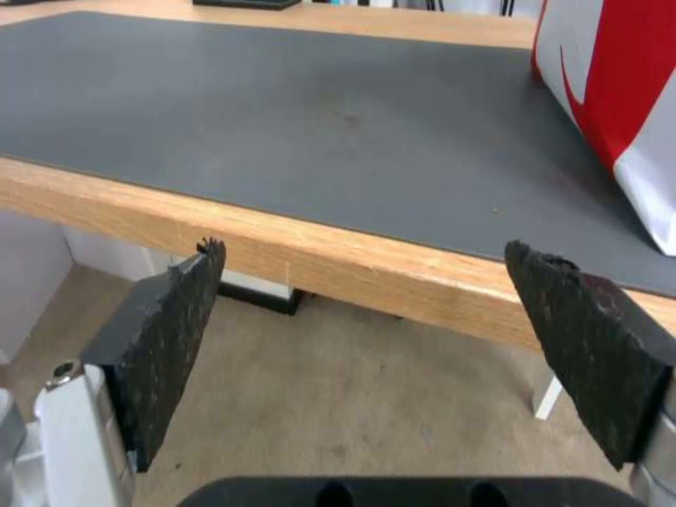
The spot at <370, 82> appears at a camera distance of 36.3 centimeters.
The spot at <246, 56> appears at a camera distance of 43.3 centimeters.
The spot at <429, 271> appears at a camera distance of 17.2 centimeters.
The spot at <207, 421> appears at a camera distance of 98.6 centimeters.
